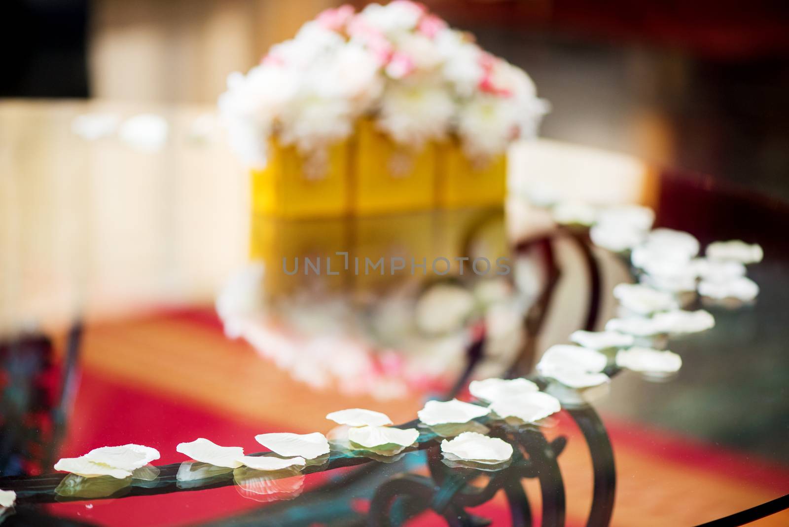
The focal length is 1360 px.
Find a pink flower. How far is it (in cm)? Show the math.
Position in the image: (371, 39)
Edge pixels: (351, 18), (390, 58)
Size in pixels = √((390 − 351)² + (58 − 18)²) = 56 px
Real size ≈ 5.1 cm
Depth = focal length × real size ÷ size in pixels = 1360 × 5.1 ÷ 56 = 123.9 cm
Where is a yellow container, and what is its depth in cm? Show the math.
Position in the image: (302, 184)
Edge pixels: (252, 188), (349, 178)
Size in pixels = √((349 − 252)² + (188 − 178)²) = 98 px
Real size ≈ 8.6 cm
Depth = focal length × real size ÷ size in pixels = 1360 × 8.6 ÷ 98 = 119.3 cm
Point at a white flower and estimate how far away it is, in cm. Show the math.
Position in the image: (415, 113)
Edge pixels: (378, 117), (453, 109)
Size in pixels = √((453 − 378)² + (117 − 109)²) = 75 px
Real size ≈ 6.9 cm
Depth = focal length × real size ÷ size in pixels = 1360 × 6.9 ÷ 75 = 125.1 cm
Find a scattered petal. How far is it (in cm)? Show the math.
Position in the image: (90, 468)
Edge pixels: (55, 463), (131, 474)
Size in pixels = √((131 − 55)² + (474 − 463)²) = 77 px
Real size ≈ 4.2 cm
Depth = focal length × real size ÷ size in pixels = 1360 × 4.2 ÷ 77 = 74.2 cm
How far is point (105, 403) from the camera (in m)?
0.82
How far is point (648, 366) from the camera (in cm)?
86.5
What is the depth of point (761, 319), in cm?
93.6
